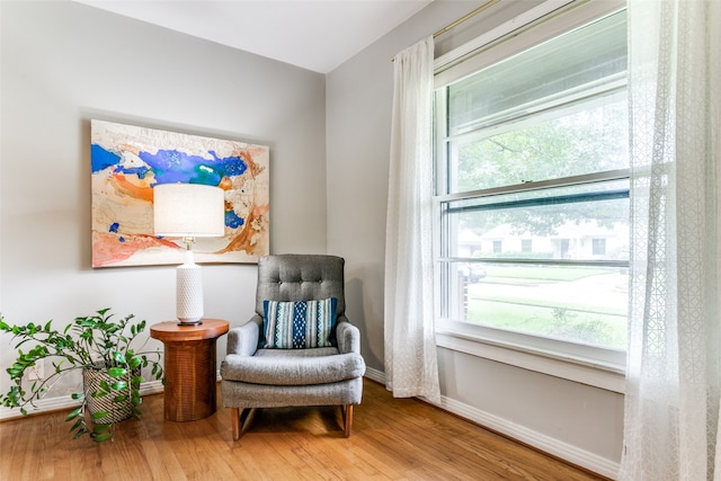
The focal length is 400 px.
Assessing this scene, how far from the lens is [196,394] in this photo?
2.39 metres

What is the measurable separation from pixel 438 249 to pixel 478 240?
26 centimetres

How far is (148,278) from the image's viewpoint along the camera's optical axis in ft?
9.36

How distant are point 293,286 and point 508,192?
61.1 inches

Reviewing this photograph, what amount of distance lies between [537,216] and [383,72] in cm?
167

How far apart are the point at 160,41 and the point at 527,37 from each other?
2.50 m

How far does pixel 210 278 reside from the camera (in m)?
3.10

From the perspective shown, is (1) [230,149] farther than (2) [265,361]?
Yes

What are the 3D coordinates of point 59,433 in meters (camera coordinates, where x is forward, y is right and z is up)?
(2.20, -1.66, -1.06)

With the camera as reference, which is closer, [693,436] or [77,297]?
[693,436]

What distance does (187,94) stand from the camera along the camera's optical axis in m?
3.02

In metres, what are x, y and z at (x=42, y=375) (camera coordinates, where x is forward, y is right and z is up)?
(2.48, -1.98, -0.84)

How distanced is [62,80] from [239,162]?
3.96 ft

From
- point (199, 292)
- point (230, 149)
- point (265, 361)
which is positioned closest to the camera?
point (265, 361)

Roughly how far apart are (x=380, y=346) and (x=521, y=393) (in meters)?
1.21

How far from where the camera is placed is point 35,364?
2.36m

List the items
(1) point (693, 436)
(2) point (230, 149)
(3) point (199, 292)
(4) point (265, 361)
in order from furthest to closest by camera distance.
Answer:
(2) point (230, 149) → (3) point (199, 292) → (4) point (265, 361) → (1) point (693, 436)

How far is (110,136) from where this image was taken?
105 inches

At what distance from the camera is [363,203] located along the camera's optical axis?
129 inches

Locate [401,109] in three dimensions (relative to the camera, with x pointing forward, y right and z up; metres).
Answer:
(2.70, 0.28, 0.88)

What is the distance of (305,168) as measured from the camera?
361cm

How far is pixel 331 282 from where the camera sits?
2.85 meters

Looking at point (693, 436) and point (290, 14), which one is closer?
point (693, 436)
